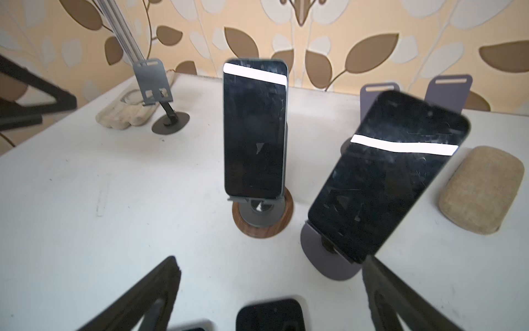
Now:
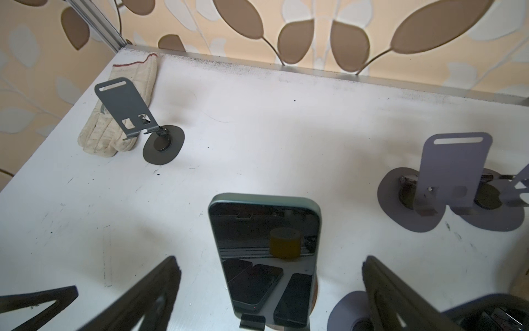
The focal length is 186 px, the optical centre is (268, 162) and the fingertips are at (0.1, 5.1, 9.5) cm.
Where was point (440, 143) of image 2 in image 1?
[370, 90]
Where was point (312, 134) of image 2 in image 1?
[292, 117]
